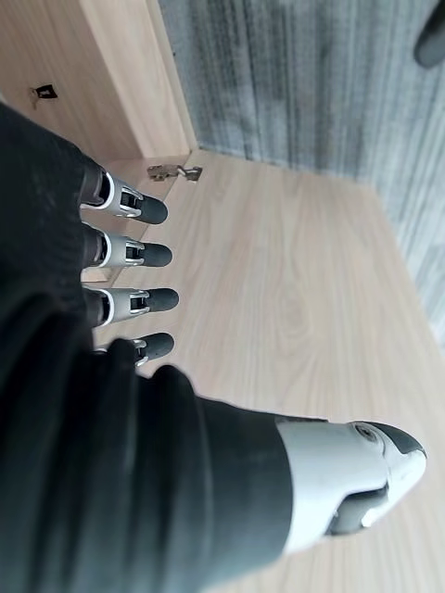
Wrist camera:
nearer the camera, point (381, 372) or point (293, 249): point (381, 372)
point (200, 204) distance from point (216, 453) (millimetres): 456
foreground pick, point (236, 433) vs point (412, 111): point (236, 433)
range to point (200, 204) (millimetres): 464
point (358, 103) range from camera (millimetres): 576
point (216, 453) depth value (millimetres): 57
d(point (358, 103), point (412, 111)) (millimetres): 108
